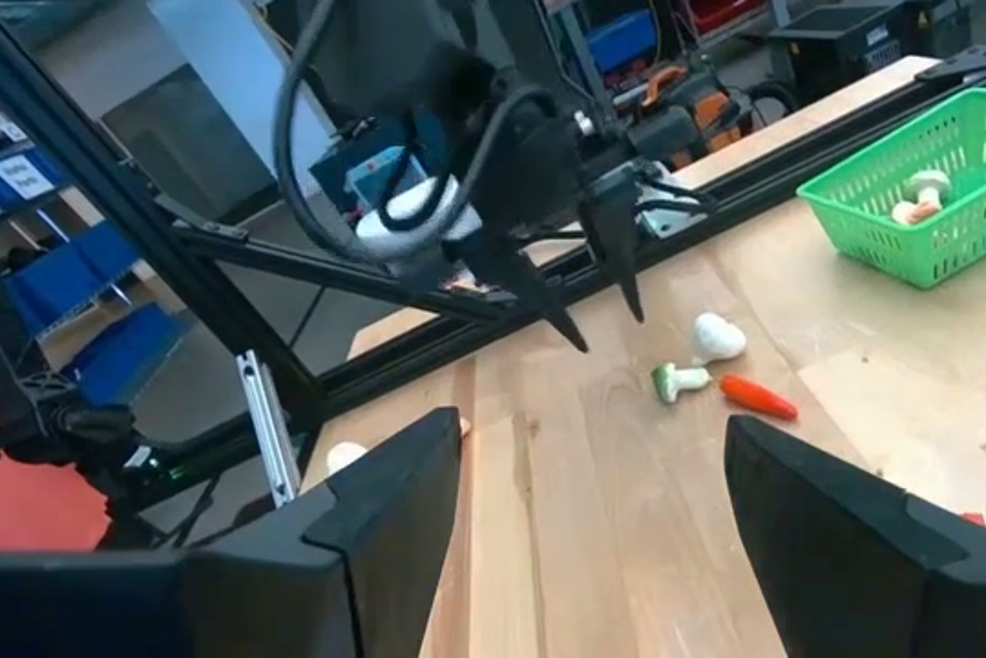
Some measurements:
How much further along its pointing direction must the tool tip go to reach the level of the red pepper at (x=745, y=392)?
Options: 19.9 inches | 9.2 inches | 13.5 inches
9.2 inches
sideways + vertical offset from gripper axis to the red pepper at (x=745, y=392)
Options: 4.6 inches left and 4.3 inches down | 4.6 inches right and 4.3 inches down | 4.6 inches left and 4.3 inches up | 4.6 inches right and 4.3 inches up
4.6 inches right and 4.3 inches down
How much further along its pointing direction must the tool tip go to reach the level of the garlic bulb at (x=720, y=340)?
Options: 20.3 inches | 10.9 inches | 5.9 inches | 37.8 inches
10.9 inches
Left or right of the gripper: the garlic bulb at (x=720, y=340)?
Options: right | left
right
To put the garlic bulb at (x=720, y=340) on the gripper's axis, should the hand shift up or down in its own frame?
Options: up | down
down
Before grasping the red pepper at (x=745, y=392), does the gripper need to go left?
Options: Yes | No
No
